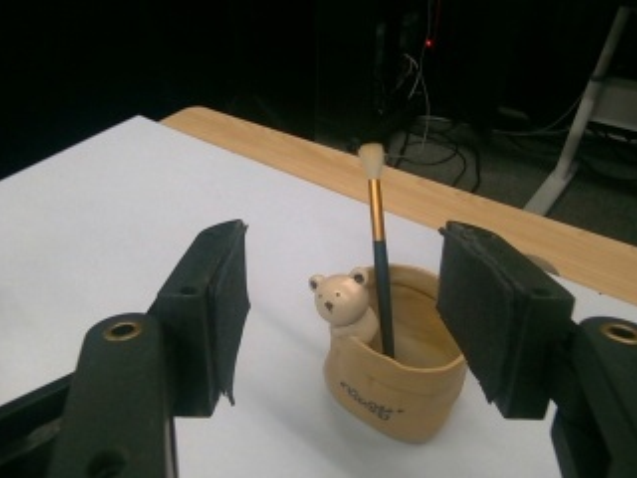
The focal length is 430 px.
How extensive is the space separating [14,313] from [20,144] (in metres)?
0.852

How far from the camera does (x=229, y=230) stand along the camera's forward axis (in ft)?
0.323

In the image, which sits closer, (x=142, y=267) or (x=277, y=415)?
(x=277, y=415)

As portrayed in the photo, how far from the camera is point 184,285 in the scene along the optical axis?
0.075 meters

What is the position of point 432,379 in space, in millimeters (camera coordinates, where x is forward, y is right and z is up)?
(209, 55, -67)

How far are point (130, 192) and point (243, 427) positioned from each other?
313mm

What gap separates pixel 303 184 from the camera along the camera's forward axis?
18.39 inches

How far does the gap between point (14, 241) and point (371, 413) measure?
1.270 feet

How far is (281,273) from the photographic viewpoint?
367mm

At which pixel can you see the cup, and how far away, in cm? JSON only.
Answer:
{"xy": [395, 383], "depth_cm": 21.4}

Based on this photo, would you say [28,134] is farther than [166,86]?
No

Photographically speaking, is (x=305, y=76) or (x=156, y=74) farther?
(x=305, y=76)

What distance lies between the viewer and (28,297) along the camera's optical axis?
36.1 centimetres

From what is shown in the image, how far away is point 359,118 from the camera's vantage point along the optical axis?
1646mm

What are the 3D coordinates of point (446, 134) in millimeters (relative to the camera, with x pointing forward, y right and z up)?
(1912, 562, 459)

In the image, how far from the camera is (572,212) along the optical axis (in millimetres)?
1480

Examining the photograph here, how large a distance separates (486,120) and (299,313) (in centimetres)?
158.8

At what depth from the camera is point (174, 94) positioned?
1359mm
